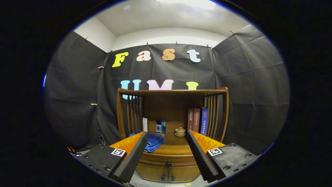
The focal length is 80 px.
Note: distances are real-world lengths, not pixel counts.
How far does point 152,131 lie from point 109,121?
0.974 m

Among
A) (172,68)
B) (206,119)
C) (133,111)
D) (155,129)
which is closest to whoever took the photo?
(206,119)

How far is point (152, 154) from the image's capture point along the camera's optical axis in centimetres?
37.2

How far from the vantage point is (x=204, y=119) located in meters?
0.533

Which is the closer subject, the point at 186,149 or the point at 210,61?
the point at 186,149

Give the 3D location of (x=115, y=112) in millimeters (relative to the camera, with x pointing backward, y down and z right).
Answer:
(-1203, 301, -865)

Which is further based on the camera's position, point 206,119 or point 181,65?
point 181,65

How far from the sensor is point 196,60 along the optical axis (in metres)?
1.356

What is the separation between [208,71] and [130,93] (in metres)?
1.341

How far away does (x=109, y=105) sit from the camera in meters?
1.209

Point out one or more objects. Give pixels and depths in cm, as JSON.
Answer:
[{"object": "blue towel", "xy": [153, 141], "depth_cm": 45.4}, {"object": "saucer", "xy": [180, 135], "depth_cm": 62.6}]

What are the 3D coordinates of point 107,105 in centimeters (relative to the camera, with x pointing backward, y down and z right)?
(-119.8, 18.0, -103.9)

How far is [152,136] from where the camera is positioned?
0.519 metres

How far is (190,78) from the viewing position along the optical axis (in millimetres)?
1294

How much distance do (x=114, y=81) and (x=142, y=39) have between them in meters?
1.357

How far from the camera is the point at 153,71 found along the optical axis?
1318mm

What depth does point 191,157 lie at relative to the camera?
1.112ft

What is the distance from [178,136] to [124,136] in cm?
41.8
